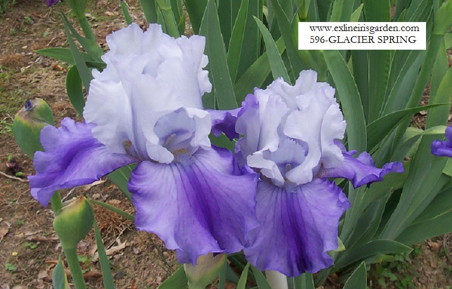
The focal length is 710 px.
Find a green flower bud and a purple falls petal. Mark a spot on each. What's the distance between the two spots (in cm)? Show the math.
Green flower bud: at (31, 125), depth ≈ 49.1 cm
Purple falls petal: at (195, 203), depth ≈ 44.2 cm
Difference across the image ≈ 12.6 cm
Depth difference = 49.1 - 44.2 = 4.9 cm
Straight-line distance = √(difference across the image² + depth difference²) = √(12.6² + 4.9²) = 13.5 cm
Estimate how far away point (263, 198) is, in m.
0.47
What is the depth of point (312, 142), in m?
0.47
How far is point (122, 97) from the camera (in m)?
0.46
